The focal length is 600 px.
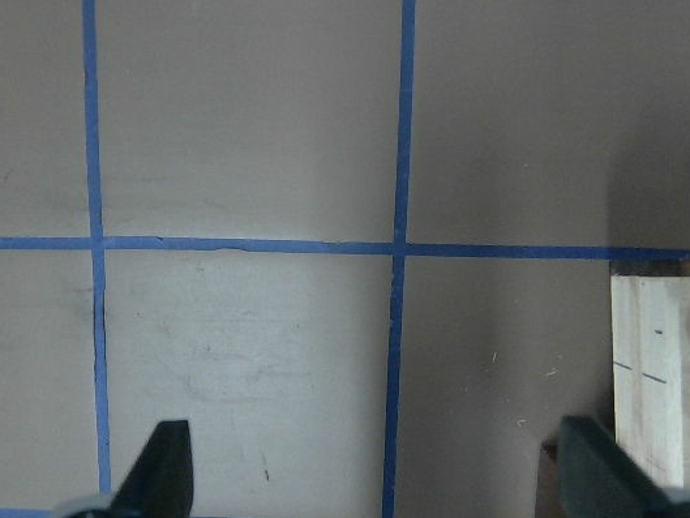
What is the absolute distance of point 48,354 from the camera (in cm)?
47.7

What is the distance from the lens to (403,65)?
467mm

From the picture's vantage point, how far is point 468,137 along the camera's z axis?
0.471 metres

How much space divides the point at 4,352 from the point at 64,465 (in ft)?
0.339

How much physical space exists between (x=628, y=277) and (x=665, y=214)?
0.199ft

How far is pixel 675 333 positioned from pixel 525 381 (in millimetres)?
118

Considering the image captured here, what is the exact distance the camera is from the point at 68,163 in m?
0.469

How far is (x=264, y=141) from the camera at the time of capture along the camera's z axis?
1.539 ft

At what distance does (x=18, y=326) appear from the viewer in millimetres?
476

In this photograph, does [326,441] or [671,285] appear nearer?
[671,285]

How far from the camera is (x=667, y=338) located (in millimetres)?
408

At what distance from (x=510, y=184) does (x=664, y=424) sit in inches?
7.91

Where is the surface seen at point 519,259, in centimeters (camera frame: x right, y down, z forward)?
(13.6, 0.0, 47.4)

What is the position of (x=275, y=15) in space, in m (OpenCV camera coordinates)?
(-0.053, -0.186, 0.465)

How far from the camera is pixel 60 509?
48.3 centimetres

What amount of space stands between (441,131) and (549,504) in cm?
30.5

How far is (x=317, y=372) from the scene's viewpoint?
0.478 m

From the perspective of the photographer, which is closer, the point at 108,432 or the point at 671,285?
the point at 671,285

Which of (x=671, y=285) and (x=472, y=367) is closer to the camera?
(x=671, y=285)

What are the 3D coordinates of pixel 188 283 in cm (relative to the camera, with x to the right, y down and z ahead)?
(-12.4, 2.0, 47.4)

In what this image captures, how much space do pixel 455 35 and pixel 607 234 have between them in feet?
0.629
